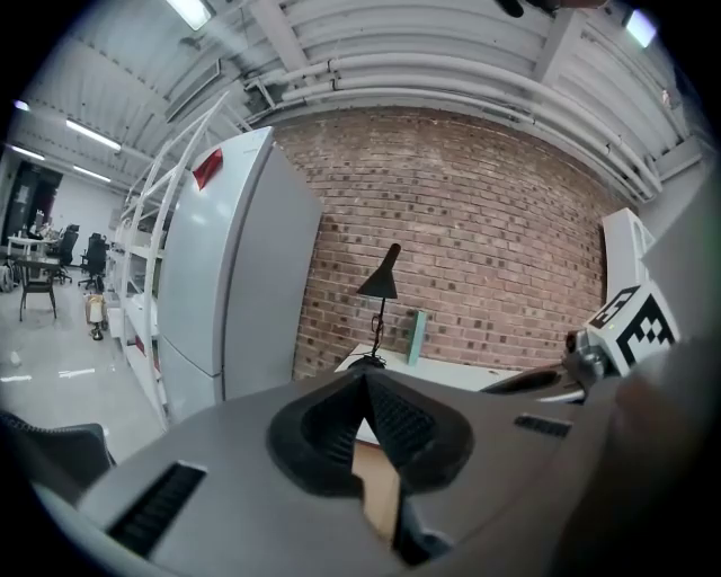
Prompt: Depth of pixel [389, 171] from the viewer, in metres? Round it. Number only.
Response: 0.94

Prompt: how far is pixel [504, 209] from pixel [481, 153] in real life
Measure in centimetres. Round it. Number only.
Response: 44

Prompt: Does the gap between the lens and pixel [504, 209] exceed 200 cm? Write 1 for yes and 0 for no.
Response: 0

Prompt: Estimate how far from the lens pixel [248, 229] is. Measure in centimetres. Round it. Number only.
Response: 48

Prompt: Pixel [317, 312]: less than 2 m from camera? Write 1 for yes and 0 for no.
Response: 1

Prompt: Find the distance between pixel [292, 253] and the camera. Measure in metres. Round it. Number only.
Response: 0.74

